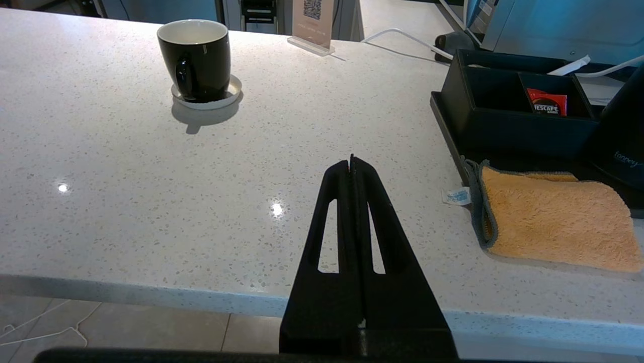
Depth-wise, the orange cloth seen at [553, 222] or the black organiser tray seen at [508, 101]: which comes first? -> The orange cloth
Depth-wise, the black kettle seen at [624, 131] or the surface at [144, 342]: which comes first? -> The black kettle seen at [624, 131]
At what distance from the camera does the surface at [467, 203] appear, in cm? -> 34.0 centimeters
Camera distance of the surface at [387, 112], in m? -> 0.468 meters
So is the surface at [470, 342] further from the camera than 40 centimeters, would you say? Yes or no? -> No
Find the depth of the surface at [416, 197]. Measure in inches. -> 13.7 inches
